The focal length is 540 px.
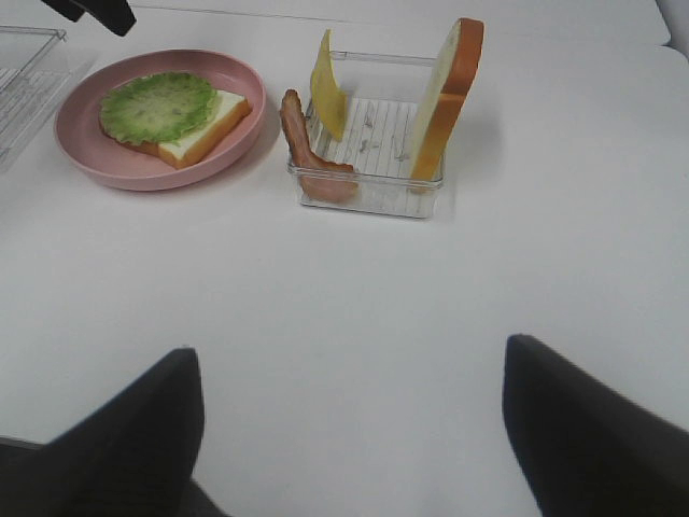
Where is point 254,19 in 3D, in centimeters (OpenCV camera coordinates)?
(-11.7, -28.4, 70.3)

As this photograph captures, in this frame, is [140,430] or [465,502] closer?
[140,430]

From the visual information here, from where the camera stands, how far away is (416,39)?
669 millimetres

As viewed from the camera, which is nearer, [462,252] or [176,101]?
[462,252]

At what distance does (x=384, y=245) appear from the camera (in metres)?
0.459

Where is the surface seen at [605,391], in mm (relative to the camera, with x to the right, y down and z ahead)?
(44, 26, 92)

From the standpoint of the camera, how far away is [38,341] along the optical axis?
40.3 centimetres

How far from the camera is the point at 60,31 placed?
1.975ft

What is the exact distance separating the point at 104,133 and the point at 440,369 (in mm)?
395

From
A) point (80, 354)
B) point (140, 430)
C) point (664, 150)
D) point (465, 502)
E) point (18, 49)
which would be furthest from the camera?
point (18, 49)

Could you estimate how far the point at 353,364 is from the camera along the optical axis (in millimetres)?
386

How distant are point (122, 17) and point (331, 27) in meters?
0.299

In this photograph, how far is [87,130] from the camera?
543mm

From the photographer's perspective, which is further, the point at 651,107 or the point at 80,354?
the point at 651,107

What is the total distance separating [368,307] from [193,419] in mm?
311

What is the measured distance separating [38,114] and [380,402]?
1.559ft

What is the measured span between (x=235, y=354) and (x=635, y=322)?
0.982 feet

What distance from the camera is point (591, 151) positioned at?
53.3 centimetres

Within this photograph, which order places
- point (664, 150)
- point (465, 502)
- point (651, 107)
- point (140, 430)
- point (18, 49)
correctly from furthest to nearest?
1. point (18, 49)
2. point (651, 107)
3. point (664, 150)
4. point (465, 502)
5. point (140, 430)

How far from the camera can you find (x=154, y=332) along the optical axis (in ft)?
1.333

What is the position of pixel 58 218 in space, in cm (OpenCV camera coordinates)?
(-25.4, -1.9, 48.3)

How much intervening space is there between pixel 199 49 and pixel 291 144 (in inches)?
11.07

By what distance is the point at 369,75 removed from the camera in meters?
0.583
